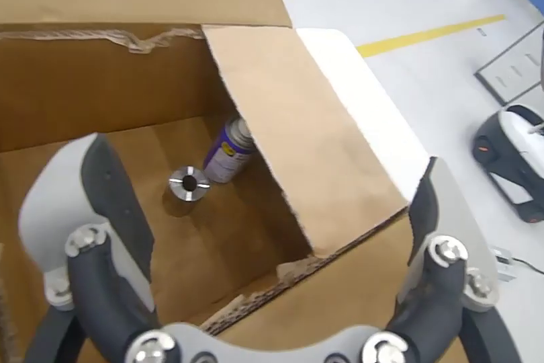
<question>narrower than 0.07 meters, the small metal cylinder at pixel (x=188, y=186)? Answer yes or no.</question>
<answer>yes</answer>
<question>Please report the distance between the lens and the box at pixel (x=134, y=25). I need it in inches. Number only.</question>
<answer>10.4</answer>
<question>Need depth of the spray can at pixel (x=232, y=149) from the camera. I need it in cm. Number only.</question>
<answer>34.4</answer>
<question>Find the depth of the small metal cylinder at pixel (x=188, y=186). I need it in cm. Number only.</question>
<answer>34.4</answer>
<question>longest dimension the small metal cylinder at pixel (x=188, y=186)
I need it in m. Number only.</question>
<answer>0.058</answer>
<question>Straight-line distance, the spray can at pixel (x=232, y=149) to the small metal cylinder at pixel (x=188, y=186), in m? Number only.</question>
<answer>0.062</answer>
